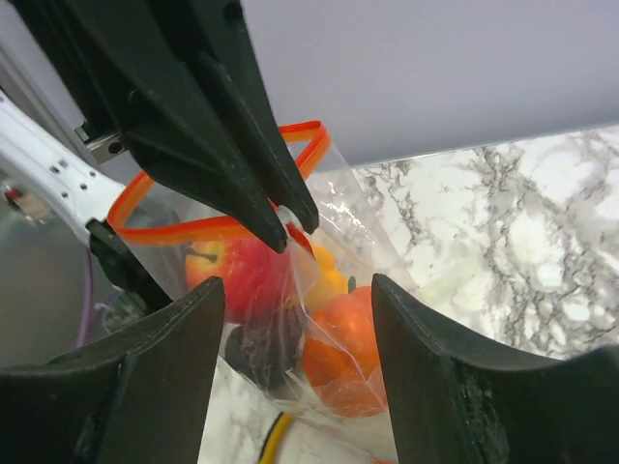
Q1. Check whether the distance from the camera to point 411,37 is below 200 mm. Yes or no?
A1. No

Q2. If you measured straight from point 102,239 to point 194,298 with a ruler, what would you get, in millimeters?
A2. Roughly 303 mm.

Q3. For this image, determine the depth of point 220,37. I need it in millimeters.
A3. That's 128 mm.

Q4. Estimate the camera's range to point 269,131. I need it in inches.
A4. Maybe 5.5 in.

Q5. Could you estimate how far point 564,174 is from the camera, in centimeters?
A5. It's about 47.7 cm away.

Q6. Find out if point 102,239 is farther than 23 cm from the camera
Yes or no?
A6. Yes

